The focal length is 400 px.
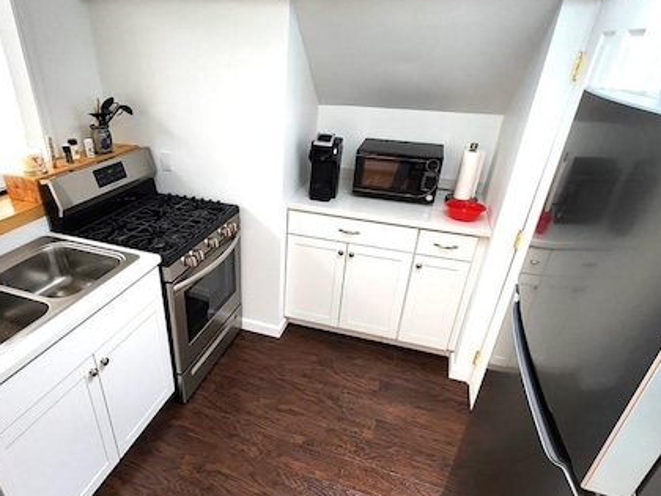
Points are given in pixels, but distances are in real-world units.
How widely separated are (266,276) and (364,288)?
1.98 feet

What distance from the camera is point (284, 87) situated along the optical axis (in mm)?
2061

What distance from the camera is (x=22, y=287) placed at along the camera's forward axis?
1542 millimetres

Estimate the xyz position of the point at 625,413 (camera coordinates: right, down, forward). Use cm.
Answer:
(39, 23, 61)

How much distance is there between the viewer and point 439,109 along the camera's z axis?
8.66ft

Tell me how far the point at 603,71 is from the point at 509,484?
1.36 m

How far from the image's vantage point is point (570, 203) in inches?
39.2

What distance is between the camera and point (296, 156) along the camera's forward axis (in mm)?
2475

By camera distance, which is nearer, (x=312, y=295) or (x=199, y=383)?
(x=199, y=383)

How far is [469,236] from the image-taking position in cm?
222

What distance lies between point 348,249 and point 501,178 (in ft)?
2.76

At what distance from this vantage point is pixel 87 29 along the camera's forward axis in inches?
82.5

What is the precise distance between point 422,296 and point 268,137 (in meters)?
1.23

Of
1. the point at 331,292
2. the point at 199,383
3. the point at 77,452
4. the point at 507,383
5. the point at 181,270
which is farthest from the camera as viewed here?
the point at 331,292

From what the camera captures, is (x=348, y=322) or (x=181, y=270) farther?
(x=348, y=322)

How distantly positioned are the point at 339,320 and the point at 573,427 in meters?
1.88

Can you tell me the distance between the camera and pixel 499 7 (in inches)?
74.7

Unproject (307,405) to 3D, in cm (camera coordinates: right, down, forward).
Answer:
(-14, 86, 213)

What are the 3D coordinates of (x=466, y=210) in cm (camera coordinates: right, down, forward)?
(68, -18, 228)

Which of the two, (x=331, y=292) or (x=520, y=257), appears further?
(x=331, y=292)

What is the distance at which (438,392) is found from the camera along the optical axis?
235 cm

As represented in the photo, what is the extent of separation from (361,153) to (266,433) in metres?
1.62

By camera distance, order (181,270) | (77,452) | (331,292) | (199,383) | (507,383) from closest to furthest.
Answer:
(507,383)
(77,452)
(181,270)
(199,383)
(331,292)
